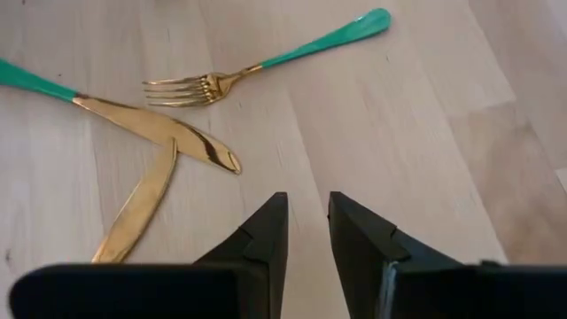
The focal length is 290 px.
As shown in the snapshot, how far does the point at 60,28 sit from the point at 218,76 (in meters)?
0.14

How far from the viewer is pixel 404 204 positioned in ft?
0.58

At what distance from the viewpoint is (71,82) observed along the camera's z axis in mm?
215

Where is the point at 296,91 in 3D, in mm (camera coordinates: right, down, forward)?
(10, -47, 200)

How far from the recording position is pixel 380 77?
19.7cm

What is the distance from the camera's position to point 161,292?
0.04 meters

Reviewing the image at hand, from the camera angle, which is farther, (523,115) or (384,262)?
(523,115)

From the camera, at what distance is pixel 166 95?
0.21 m

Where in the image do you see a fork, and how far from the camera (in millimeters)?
[265, 66], 204 millimeters

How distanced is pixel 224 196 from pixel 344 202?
110 mm

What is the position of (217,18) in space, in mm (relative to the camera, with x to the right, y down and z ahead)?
(-49, -108, 219)

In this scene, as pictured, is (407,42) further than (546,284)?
Yes

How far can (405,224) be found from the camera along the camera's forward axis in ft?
0.57

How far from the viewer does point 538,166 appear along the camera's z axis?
0.577 feet

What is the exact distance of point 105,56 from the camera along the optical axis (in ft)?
0.72

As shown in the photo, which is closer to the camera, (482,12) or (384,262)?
(384,262)

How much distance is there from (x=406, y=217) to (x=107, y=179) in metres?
0.20

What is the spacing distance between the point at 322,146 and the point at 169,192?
0.10 meters
